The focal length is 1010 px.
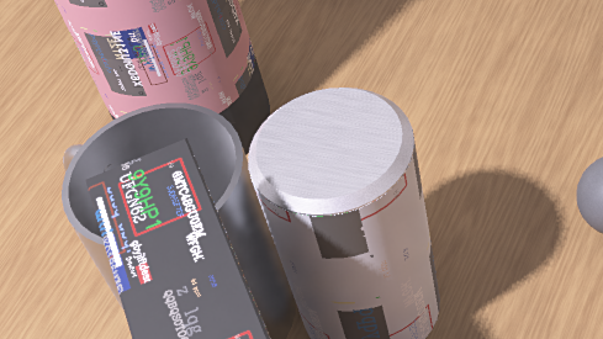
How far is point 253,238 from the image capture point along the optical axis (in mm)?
428

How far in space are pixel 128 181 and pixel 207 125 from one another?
104mm

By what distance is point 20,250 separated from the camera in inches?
21.77

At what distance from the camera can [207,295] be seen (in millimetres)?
304

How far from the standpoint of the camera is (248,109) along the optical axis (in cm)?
55.2

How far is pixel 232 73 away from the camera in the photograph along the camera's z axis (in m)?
0.528

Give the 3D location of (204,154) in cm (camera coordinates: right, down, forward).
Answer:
(-4.5, -0.7, 46.2)

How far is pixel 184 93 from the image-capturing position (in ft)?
1.690

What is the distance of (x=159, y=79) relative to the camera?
505 mm

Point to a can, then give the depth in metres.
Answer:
[349,222], 0.380 metres

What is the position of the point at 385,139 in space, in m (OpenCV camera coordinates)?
(0.032, -0.011, 0.389)

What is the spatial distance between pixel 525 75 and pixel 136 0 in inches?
8.82

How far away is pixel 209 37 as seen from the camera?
503 millimetres
